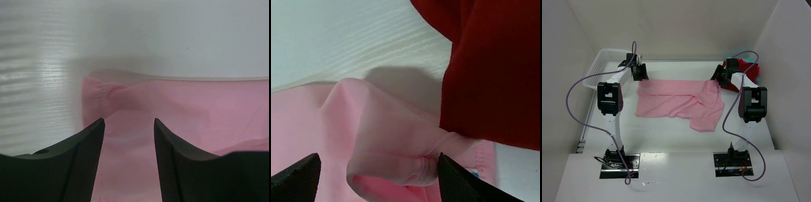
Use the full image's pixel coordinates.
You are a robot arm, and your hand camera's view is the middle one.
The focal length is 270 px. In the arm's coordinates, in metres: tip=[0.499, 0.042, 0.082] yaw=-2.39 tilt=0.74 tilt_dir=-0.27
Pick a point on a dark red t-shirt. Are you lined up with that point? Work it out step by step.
Dark red t-shirt: pixel (521, 50)
Spot straight below the gripper: (378, 159)
Gap right in the image ≈ 0.065 m
Gap up in the image ≈ 0.058 m
Image right, in the arm's axes = (cos(yaw), sin(yaw)) = (cos(-2.39), sin(-2.39)) = (-0.731, -0.683)
Image up, in the arm's axes = (-sin(yaw), cos(yaw)) = (0.683, -0.731)
Move = gap right * image right + gap up * image up = 0.065 * (-0.731, -0.683) + 0.058 * (0.683, -0.731) = (-0.008, -0.087) m
Goal = tip + move = (0.499, 0.042) + (-0.008, -0.087) = (0.491, -0.045) m
Length of the move = sqrt((-0.008)^2 + (-0.087)^2) = 0.087 m
Lined up (within 0.02 m)? 0.087 >= 0.02, so no
